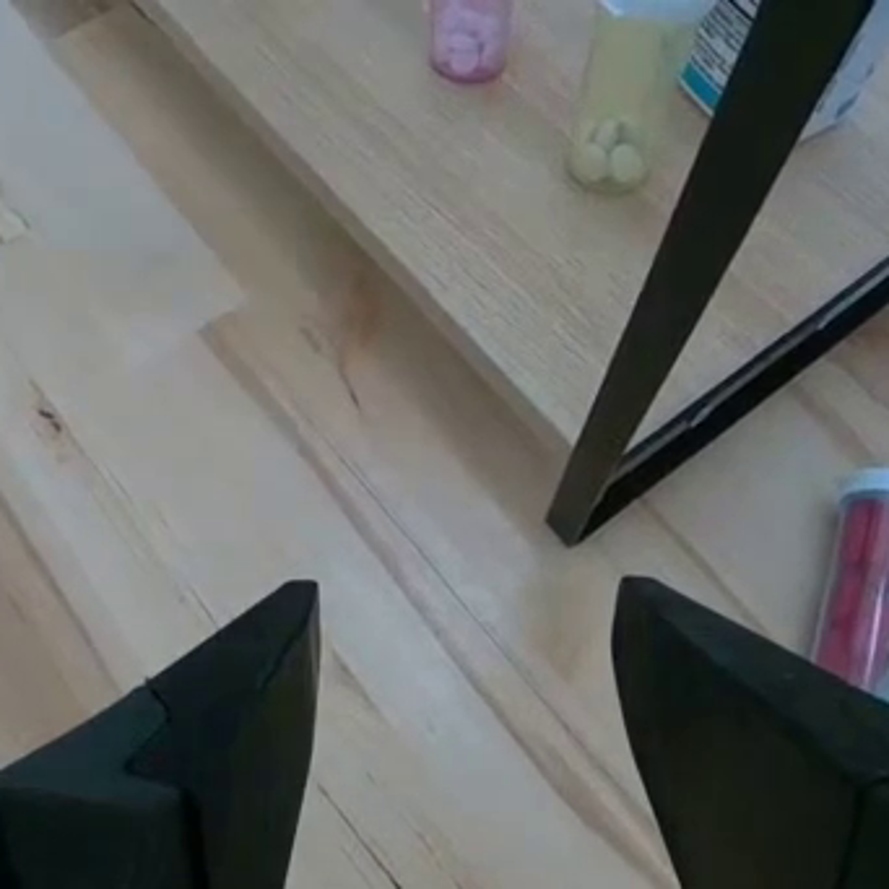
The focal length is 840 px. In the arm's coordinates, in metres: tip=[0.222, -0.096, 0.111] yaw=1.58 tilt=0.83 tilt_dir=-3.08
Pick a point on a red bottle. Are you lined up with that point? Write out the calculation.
Red bottle: at (874, 586)
Going straight down, the gripper lands at: (458, 756)
Gap right in the image ≈ 0.109 m
Gap up in the image ≈ 0.040 m
Image right, in the arm's axes = (cos(yaw), sin(yaw)) = (cos(1.58), sin(1.58)) = (-0.009, 1.000)
Image up, in the arm's axes = (-sin(yaw), cos(yaw)) = (-1.000, -0.009)
Move = gap right × image right + gap up × image up = 0.109 × (-0.009, 1.000) + 0.040 × (-1.000, -0.009) = (-0.041, 0.109) m
Target = tip + move = (0.222, -0.096) + (-0.041, 0.109) = (0.181, 0.013) m
Length of the move = √((-0.041)² + 0.109²) = 0.116 m
Lined up (within 0.02 m)? 0.116 ≥ 0.02, so no
